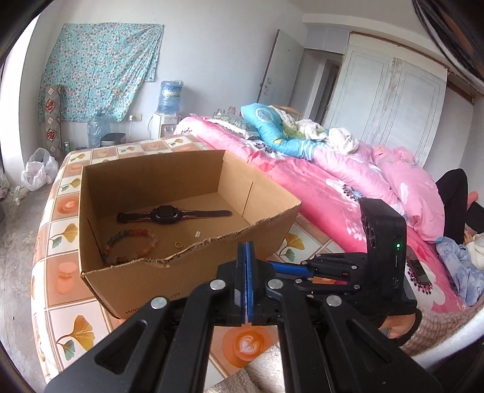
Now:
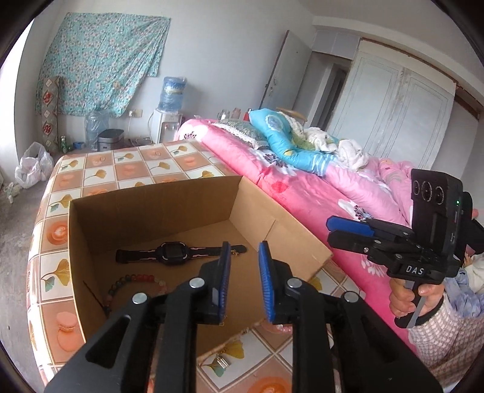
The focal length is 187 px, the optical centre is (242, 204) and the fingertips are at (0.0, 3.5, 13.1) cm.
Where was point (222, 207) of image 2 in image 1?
[210, 179]
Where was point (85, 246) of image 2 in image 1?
[91, 209]
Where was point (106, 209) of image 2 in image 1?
[112, 177]
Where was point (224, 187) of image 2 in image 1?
[210, 160]
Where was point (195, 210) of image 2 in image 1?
[186, 179]
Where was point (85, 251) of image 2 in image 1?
[91, 211]
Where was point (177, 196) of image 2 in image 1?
[171, 167]
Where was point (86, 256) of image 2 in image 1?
[91, 215]
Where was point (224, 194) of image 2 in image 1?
[210, 166]
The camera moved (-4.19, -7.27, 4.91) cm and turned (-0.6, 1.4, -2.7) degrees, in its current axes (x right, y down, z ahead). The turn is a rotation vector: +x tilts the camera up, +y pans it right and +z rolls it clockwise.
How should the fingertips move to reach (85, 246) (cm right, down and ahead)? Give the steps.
Same point in image 1: (91, 209)
Lens distortion: too large to triangulate
Depth by eye ≈ 19.4 cm
Right of the camera ≈ -22.8 cm
Down from the camera ≈ 6.2 cm
Offset = (right, down, depth) − fingertips = (-22.8, 6.2, 19.4) − (0.0, 3.5, 13.1) = (-22.8, 2.7, 6.3) cm
Is that point where the fingertips would close? no
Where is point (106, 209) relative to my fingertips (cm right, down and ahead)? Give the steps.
Same point in image 1: (112, 177)
Lens distortion: too large to triangulate
Depth by eye ≈ 21.0 cm
Right of the camera ≈ -18.9 cm
Down from the camera ≈ 0.7 cm
Offset = (right, down, depth) − fingertips = (-18.9, 0.7, 21.0) − (0.0, 3.5, 13.1) = (-18.9, -2.8, 7.9) cm
Is that point where the fingertips would close? no
